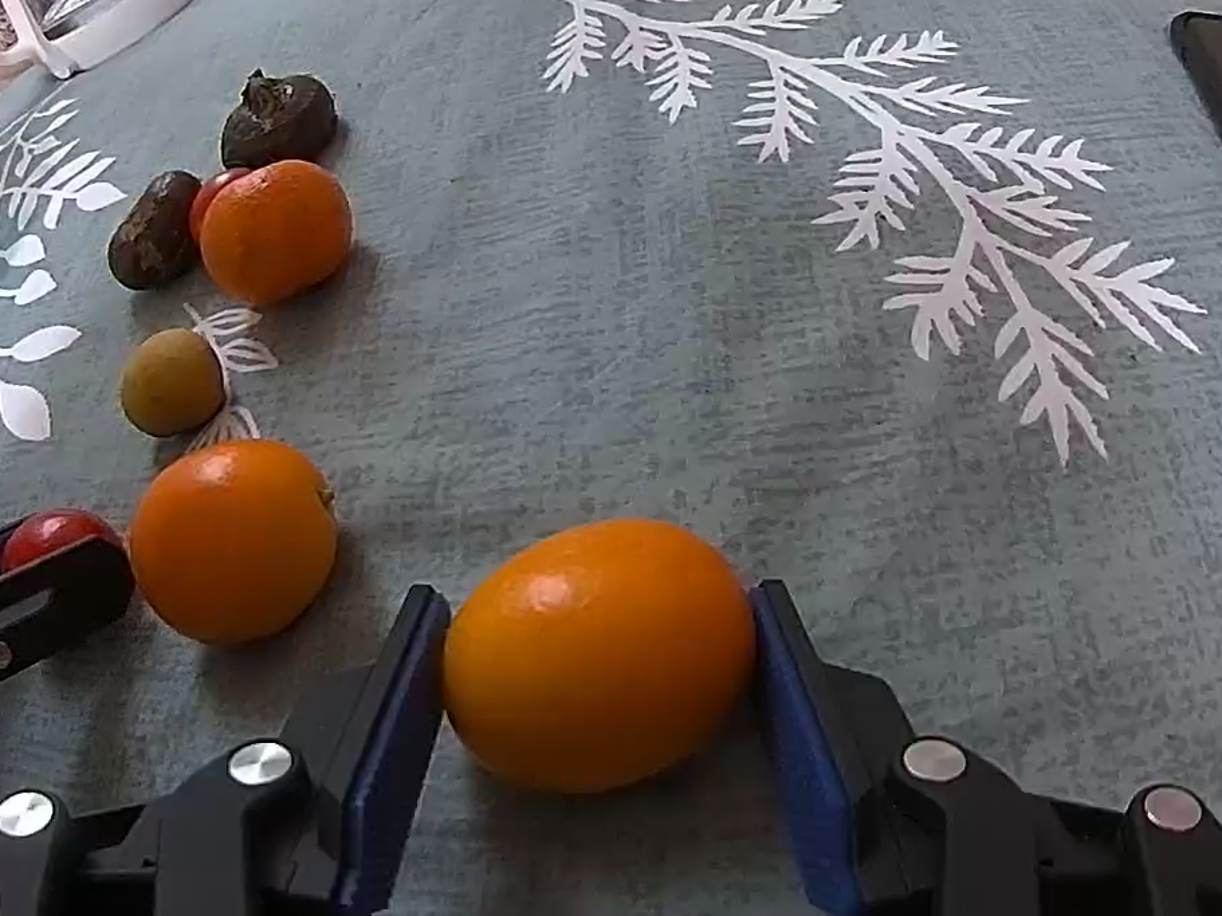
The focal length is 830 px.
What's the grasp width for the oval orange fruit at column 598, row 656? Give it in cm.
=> roughly 4.3 cm
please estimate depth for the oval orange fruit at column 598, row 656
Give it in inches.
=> That's 3.9 in.
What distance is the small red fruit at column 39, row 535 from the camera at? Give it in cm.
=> 14.9 cm from the camera.
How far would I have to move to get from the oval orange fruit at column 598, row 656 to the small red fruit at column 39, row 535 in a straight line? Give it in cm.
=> The distance is about 13.2 cm.
